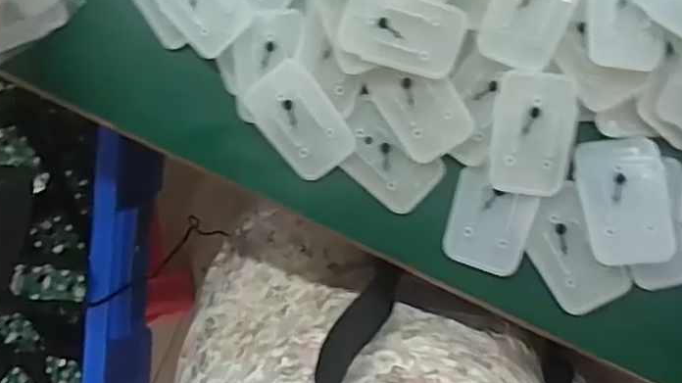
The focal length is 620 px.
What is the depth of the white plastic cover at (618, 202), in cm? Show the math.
Opposite edges: (624, 139), (624, 266)
Real span ≈ 7.2 cm
Span in pixels = 266 − 139 = 127 px
Distance = focal length × real span / span in pixels = 620 × 7.2 / 127 = 35.1 cm
